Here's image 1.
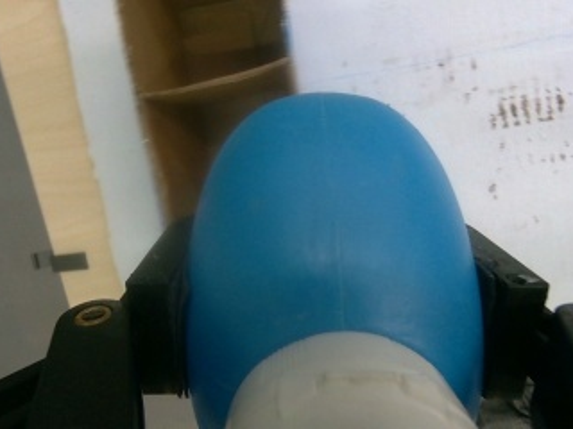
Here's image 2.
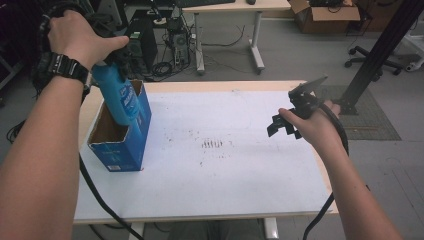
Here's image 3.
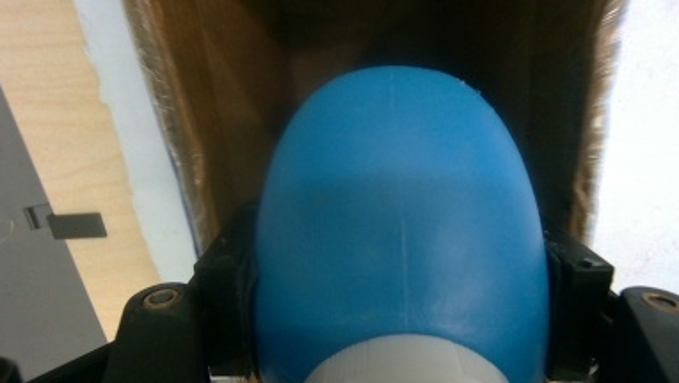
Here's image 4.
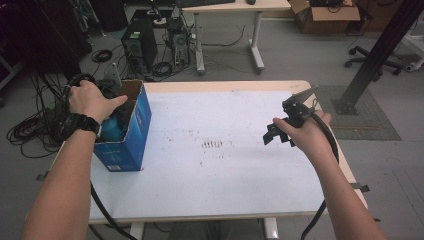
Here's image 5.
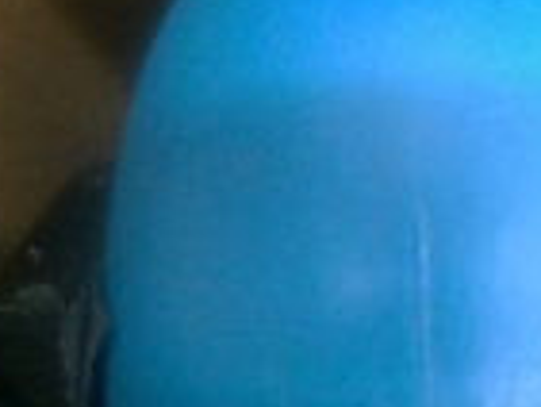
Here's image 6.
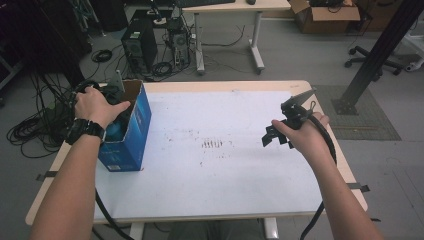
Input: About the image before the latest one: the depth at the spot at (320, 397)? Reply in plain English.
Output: Its depth is about 2.7 inches.
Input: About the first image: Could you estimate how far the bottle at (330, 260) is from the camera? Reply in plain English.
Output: Somewhere near 2.7 inches.
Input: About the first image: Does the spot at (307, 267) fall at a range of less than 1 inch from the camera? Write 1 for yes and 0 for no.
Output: 0
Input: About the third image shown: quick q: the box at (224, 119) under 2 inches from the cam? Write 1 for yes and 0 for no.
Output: 0
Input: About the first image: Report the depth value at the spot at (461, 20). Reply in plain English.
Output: Around 14.8 inches.
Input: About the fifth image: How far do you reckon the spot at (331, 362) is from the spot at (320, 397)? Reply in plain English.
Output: Estimated: 0.1 inches.
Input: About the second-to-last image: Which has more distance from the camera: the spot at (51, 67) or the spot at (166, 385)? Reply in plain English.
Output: The spot at (51, 67) is further.
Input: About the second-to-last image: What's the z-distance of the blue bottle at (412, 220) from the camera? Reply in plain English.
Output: The depth is 2.7 inches.
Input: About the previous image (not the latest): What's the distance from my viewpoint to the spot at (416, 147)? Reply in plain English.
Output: The spot at (416, 147) sits about 2.7 inches away.
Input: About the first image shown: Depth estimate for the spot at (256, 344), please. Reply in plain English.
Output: Close to 2.7 inches.
